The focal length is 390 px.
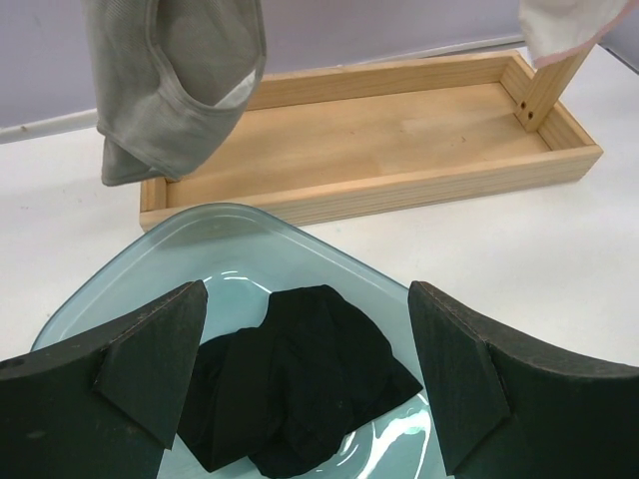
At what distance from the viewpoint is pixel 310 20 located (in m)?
0.598

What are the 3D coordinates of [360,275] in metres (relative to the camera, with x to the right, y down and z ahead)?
(0.036, 0.029, 0.367)

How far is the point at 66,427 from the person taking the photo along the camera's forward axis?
6.9 cm

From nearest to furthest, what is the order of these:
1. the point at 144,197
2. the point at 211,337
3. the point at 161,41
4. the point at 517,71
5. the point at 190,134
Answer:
the point at 161,41, the point at 190,134, the point at 211,337, the point at 144,197, the point at 517,71

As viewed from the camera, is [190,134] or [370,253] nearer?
[190,134]

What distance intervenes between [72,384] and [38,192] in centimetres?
53.6

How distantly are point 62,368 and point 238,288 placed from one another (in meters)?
0.359

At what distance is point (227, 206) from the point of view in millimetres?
396

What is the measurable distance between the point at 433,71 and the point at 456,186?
227 mm

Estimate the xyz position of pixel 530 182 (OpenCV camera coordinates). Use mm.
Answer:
(275, -83, 512)

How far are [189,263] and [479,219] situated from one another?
1.158 ft

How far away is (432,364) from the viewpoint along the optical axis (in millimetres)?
120

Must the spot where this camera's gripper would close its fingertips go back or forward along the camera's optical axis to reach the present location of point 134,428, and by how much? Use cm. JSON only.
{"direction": "back", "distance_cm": 5.6}

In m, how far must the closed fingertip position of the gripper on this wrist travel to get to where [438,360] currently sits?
0.056

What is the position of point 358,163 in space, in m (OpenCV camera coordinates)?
(0.050, -0.111, 0.532)

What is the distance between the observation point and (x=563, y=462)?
0.201 feet

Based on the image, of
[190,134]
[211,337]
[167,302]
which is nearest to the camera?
[167,302]

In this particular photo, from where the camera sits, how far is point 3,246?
1.465 ft

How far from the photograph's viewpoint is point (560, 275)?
1.481 feet

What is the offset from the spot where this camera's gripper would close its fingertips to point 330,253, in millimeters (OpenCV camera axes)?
(14, -8, 224)

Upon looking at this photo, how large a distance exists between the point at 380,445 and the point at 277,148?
0.387 m

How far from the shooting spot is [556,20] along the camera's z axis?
1.162 ft

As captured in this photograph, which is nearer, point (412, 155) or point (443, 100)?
point (412, 155)

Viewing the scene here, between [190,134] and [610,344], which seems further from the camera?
[610,344]

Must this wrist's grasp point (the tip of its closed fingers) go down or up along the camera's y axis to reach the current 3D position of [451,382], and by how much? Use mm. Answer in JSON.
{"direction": "down", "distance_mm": 21}

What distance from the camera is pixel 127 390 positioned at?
3.56 inches

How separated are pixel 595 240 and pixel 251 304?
42.6 cm
